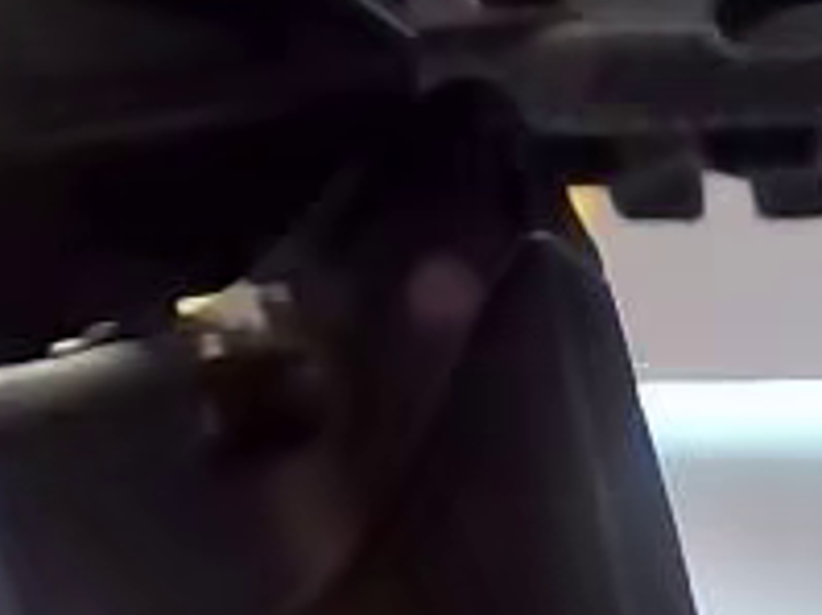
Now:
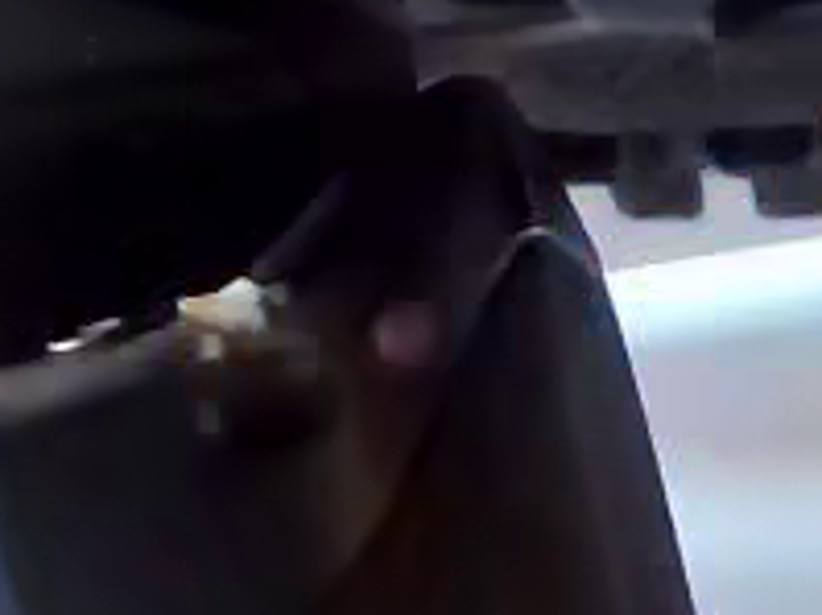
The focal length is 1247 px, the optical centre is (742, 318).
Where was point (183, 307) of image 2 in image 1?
on the gripper
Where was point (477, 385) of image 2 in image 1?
on the gripper
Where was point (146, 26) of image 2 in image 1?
on the gripper
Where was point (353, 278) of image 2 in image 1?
on the gripper
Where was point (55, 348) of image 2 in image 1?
on the gripper
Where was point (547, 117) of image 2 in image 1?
on the gripper
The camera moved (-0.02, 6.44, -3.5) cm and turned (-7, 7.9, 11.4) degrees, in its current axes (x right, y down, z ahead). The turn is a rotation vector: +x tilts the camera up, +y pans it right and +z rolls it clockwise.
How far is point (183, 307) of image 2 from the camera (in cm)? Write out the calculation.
Same point in image 1: it moves with the camera, so can't triangulate
Depth ≈ 6.1 cm
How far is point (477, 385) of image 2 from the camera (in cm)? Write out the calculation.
Same point in image 1: it moves with the camera, so can't triangulate
Depth ≈ 6.8 cm
